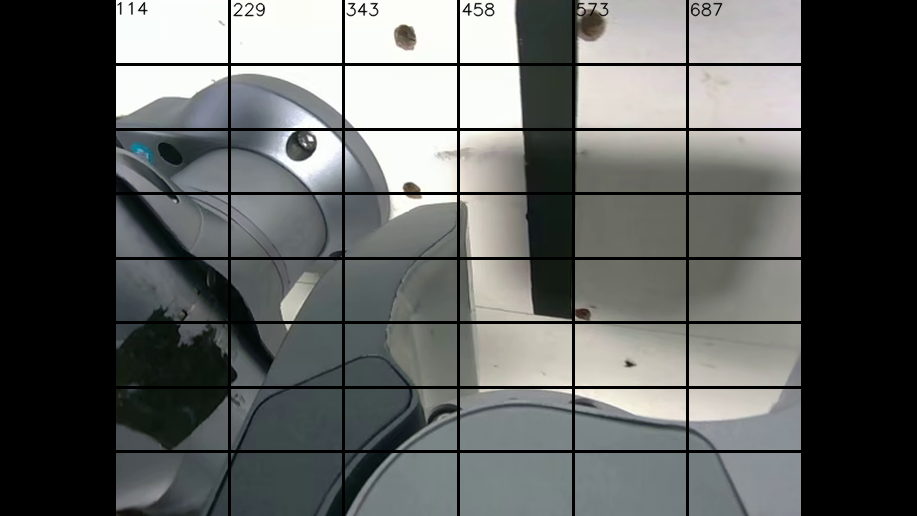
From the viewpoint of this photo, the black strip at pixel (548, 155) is 7.1 inches away.
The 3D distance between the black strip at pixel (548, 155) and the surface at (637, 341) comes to 4.5 inches.
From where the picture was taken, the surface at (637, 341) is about 9.2 inches away.
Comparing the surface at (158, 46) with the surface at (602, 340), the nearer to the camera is the surface at (158, 46).
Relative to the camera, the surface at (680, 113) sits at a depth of 6.1 inches.
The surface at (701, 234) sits 7.2 inches from the camera.
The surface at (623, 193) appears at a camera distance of 7.1 inches.
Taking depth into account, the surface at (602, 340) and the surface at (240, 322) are 6.8 inches apart.
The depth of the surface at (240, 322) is 6.6 inches.
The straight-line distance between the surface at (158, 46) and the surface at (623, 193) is 8.1 inches.
